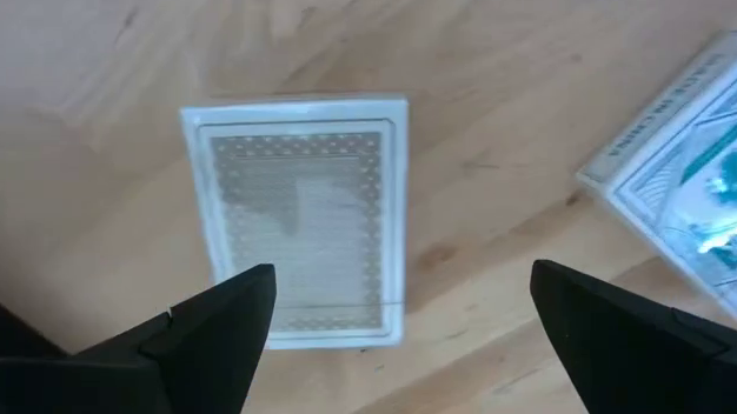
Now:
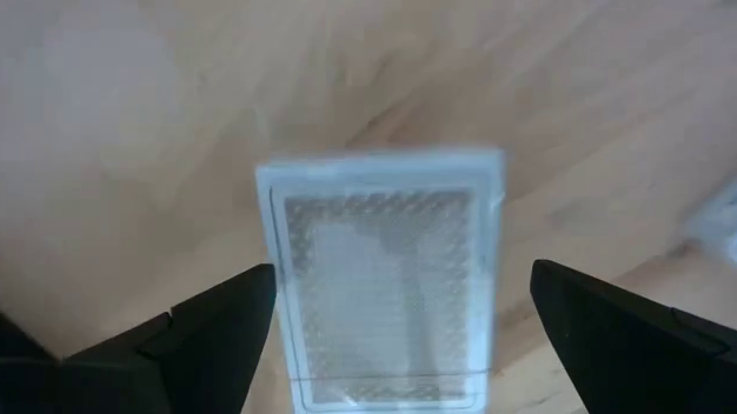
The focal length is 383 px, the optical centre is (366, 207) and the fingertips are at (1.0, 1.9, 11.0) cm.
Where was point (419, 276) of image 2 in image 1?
[336, 214]
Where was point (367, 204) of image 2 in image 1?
[287, 145]
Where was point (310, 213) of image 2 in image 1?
[234, 153]
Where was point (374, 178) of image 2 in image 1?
[292, 120]
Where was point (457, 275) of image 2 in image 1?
[370, 213]
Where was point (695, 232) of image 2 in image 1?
[584, 181]
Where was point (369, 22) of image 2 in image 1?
out of view
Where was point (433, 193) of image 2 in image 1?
[346, 136]
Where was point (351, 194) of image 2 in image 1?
[271, 136]
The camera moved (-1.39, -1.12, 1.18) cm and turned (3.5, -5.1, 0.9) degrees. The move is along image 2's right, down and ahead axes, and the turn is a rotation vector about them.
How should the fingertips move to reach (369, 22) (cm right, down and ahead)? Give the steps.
In image 1: out of view, so can't triangulate
Depth by eye ≈ 11.1 cm
Right of the camera = (x − centre x) × depth / focal length = (369 − 366) × 11.1 / 383 = 0.1 cm
Down from the camera = (y − centre y) × depth / focal length = (22 − 207) × 11.1 / 383 = -5.4 cm
From the fingertips = (right, down, depth) − fingertips = (0.1, -5.4, 11.1) − (1.0, 1.9, 11.0) = (-0.9, -7.3, 0.1) cm
Is that point where the fingertips would close? no
